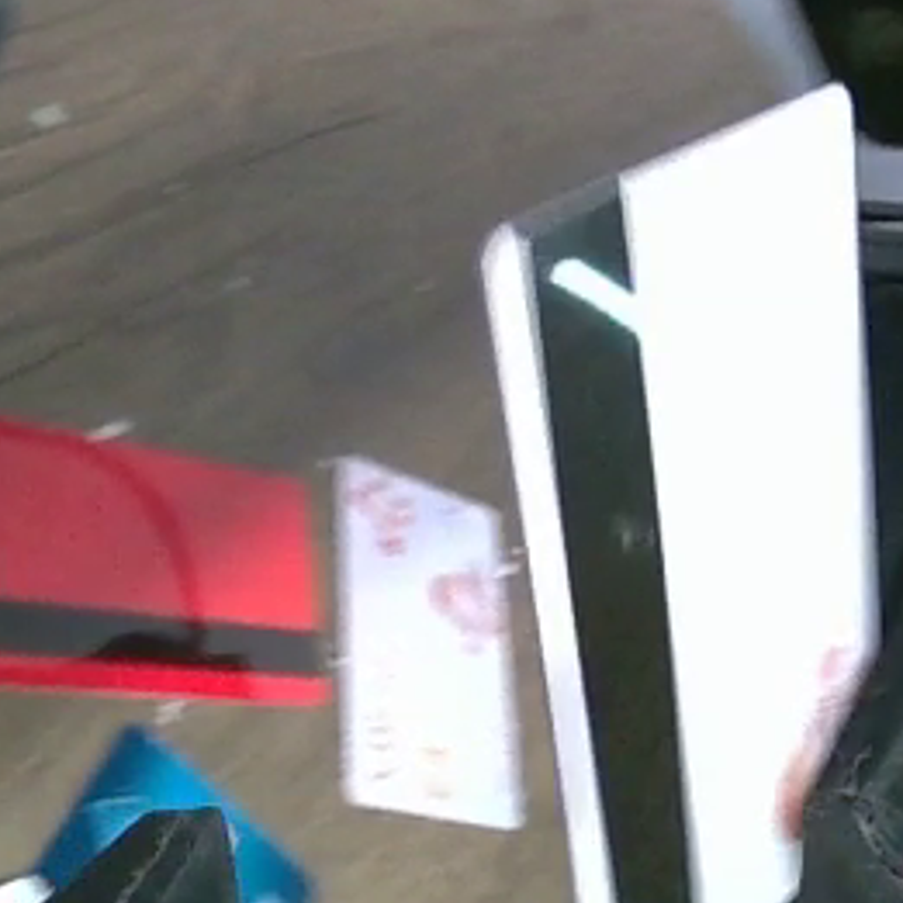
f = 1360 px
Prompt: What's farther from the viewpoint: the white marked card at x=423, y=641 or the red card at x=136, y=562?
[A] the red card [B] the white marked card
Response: B

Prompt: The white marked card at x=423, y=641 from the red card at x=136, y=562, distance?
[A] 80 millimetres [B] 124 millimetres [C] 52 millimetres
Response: A

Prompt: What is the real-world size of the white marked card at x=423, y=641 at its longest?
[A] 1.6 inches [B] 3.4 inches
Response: B

